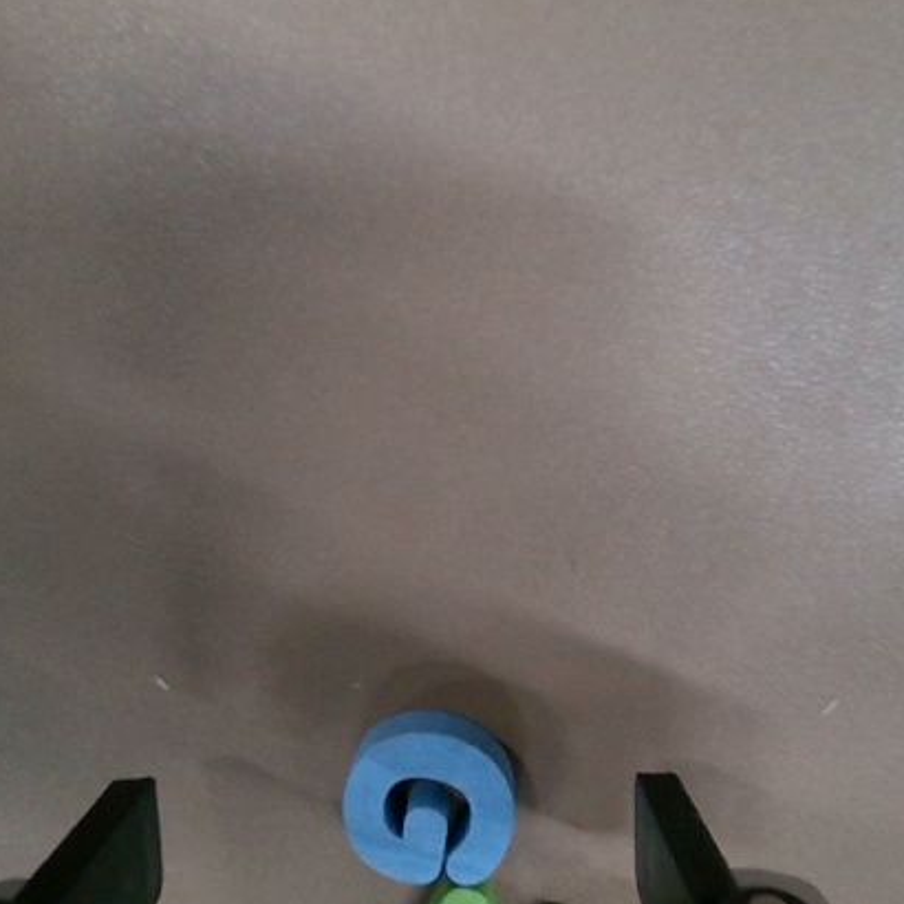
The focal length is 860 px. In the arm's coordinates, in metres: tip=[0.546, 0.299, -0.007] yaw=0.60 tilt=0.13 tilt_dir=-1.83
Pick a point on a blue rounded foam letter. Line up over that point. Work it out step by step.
Blue rounded foam letter: at (431, 790)
Where the gripper would land: (396, 794)
Error right in the picture ≈ 0.008 m
Error up in the picture ≈ 0.004 m
Picture right, in the arm's axes = (cos(yaw), sin(yaw)) = (cos(0.60), sin(0.60)) = (0.825, 0.565)
Picture up, in the arm's axes = (-sin(yaw), cos(yaw)) = (-0.565, 0.825)
Move = error right × picture right + error up × picture up = 0.008 × (0.825, 0.565) + 0.004 × (-0.565, 0.825) = (0.004, 0.008) m
Target = tip + move = (0.546, 0.299) + (0.004, 0.008) = (0.550, 0.307) m
Distance to move = √(0.004² + 0.008²) = 0.009 m
Already lined up (within 0.02 m)? 0.009 < 0.02, so yes
